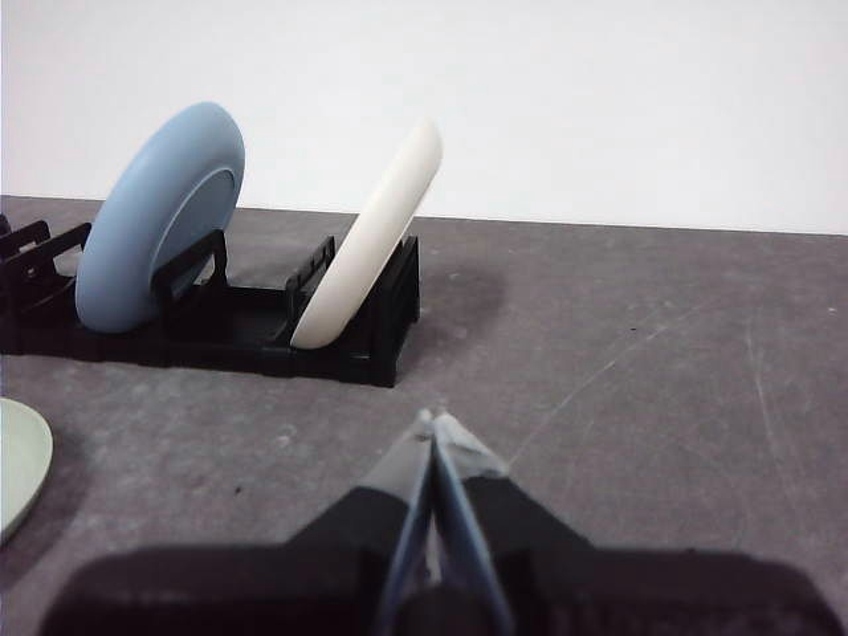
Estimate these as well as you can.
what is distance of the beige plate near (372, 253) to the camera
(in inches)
14.7 in
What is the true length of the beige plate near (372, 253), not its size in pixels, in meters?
0.173 m
